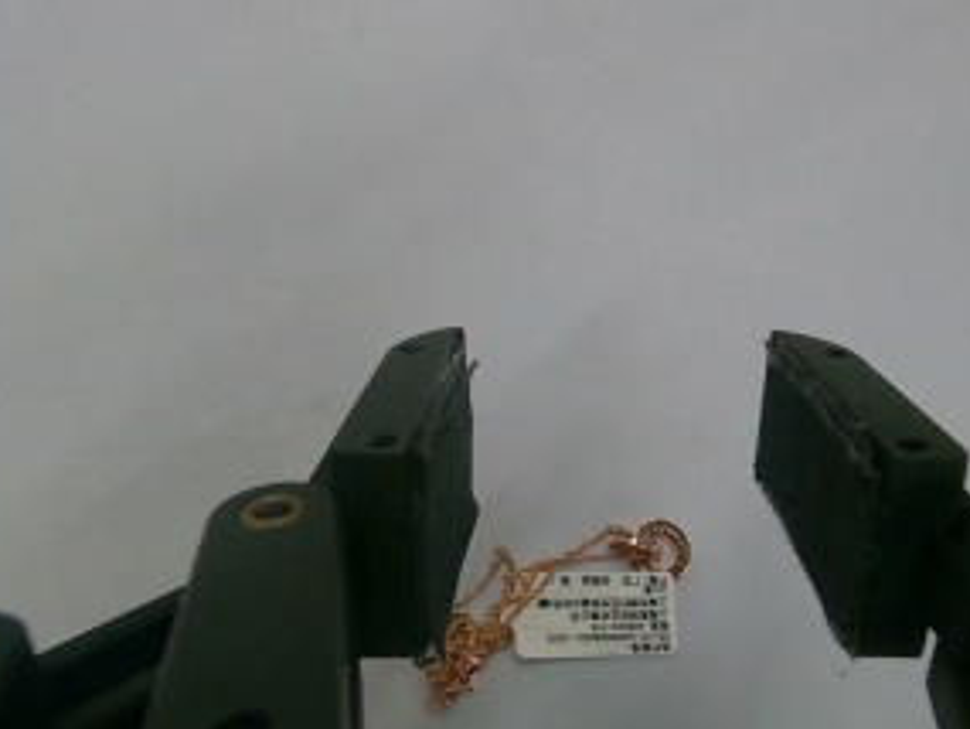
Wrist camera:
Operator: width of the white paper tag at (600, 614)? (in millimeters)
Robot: 15 mm
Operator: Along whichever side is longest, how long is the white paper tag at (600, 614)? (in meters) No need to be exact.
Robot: 0.03 m
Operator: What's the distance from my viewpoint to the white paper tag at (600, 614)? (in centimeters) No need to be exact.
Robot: 14 cm
